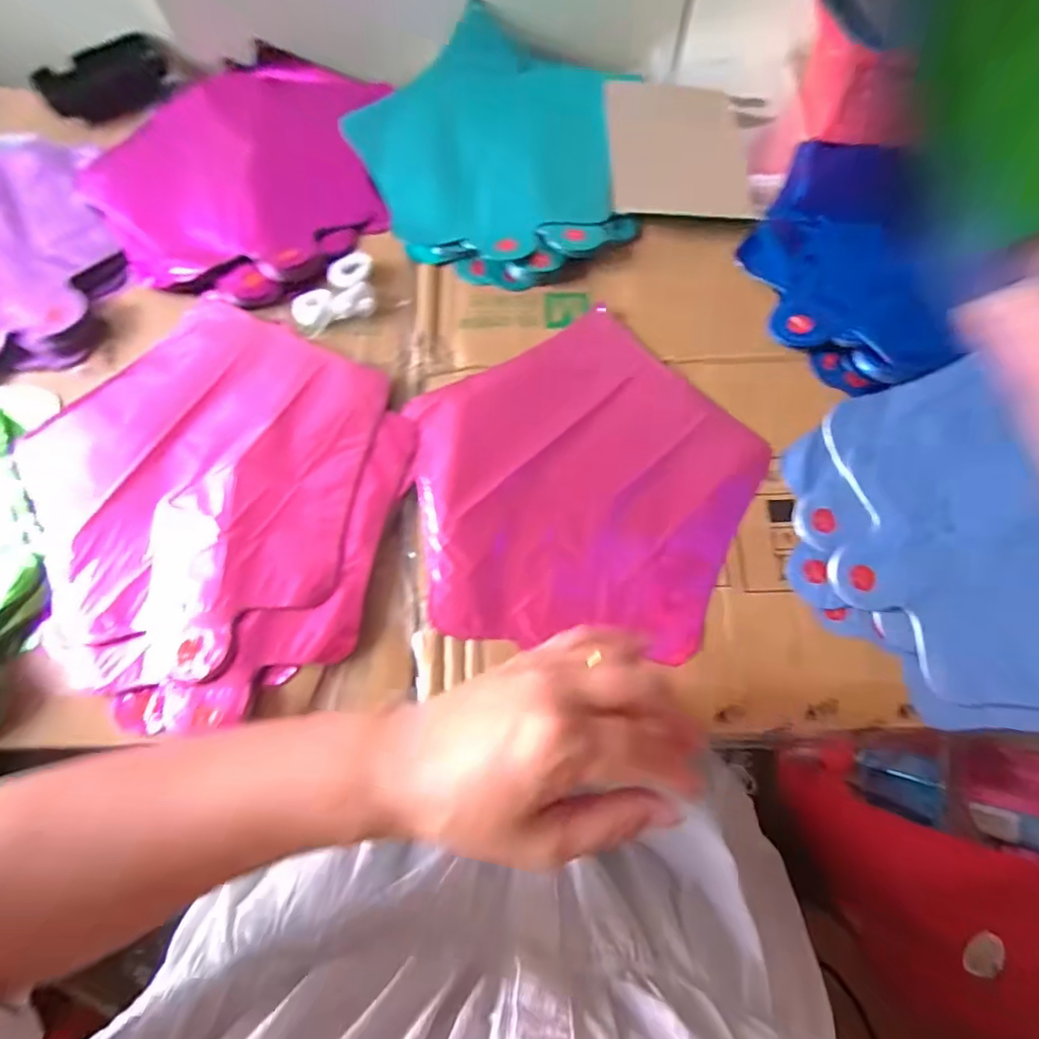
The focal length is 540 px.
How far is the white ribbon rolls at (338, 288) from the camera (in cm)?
39.6
